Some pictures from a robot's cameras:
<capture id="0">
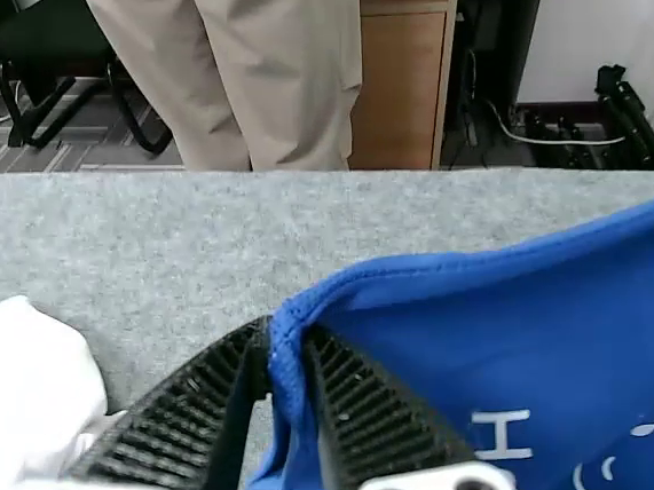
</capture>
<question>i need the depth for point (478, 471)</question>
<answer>About 7.7 centimetres</answer>
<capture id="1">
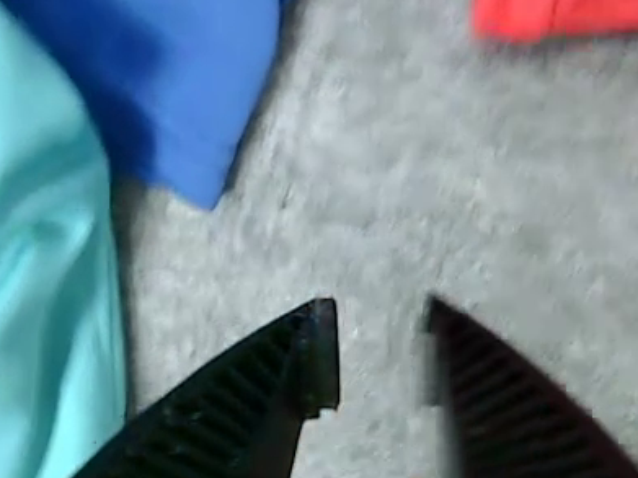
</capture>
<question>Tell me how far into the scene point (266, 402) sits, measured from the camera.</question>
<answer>About 10.6 centimetres</answer>
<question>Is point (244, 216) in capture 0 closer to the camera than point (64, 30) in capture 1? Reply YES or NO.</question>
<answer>NO</answer>
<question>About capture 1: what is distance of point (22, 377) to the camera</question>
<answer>About 18.9 centimetres</answer>
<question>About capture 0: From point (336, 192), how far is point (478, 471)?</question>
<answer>About 33.5 centimetres</answer>
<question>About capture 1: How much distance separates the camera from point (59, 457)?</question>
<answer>About 21.5 centimetres</answer>
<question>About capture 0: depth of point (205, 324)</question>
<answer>About 32.5 centimetres</answer>
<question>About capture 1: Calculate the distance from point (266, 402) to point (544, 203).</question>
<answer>About 11.8 centimetres</answer>
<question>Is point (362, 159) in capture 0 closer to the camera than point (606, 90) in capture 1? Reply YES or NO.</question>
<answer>NO</answer>
